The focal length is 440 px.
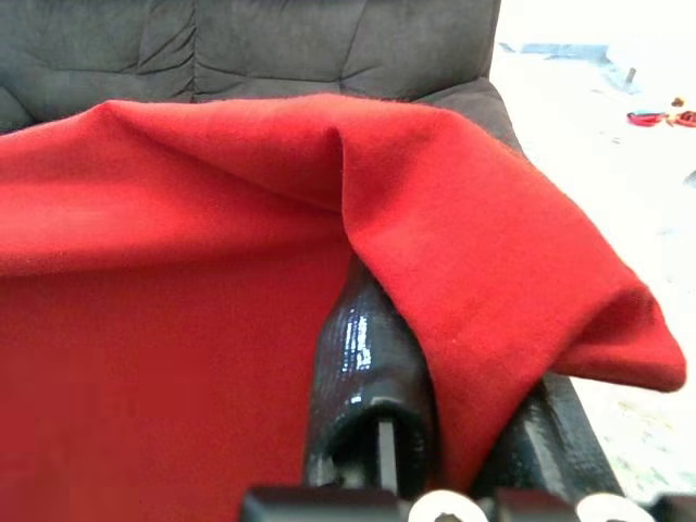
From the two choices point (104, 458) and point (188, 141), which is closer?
point (188, 141)

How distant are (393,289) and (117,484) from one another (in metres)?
0.11

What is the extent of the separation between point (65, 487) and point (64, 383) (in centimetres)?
3.1

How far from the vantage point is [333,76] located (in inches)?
39.18

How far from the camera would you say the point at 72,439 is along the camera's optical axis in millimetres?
123

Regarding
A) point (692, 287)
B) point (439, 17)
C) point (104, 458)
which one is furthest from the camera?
point (692, 287)

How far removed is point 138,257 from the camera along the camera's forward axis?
9.6 cm

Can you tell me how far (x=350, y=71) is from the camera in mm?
983

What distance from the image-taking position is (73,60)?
107.9 cm

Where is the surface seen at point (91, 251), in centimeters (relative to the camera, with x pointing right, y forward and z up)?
(-5.6, 9.7, 0.0)

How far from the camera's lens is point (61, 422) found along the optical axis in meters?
0.12

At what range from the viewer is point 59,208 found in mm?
100

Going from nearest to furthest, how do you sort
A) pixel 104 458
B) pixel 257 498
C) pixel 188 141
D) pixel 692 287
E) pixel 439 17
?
pixel 257 498 → pixel 188 141 → pixel 104 458 → pixel 439 17 → pixel 692 287

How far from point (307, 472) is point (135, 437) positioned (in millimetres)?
80

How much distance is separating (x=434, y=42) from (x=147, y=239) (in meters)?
0.98

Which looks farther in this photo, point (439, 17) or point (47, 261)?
point (439, 17)

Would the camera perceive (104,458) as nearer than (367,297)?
No

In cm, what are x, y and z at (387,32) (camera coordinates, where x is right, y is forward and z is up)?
(8.9, 94.5, 47.6)

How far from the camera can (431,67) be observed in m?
0.95

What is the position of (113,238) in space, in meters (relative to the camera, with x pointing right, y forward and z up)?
(-0.051, 0.096, 0.003)

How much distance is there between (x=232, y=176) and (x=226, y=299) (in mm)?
30

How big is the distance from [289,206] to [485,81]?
1.03 metres

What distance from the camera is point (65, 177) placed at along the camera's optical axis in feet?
0.32
